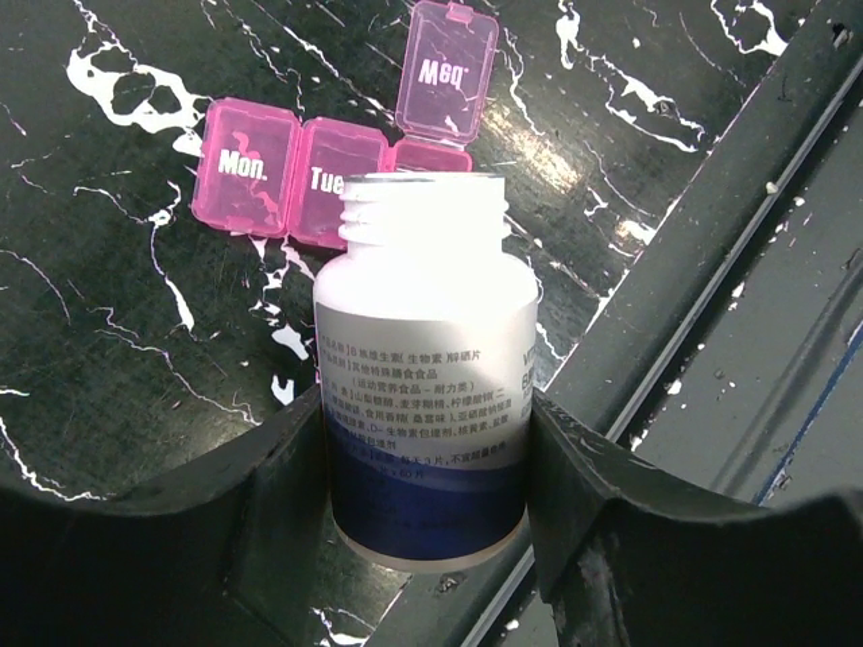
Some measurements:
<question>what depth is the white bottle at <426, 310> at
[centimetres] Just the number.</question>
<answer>9.8</answer>
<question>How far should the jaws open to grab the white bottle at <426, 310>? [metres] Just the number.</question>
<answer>0.046</answer>
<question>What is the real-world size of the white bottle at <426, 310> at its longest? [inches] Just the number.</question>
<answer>3.3</answer>
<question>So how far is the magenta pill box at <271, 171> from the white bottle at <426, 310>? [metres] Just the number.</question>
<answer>0.093</answer>
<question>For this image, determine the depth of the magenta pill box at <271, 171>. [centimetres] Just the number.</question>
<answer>16.3</answer>
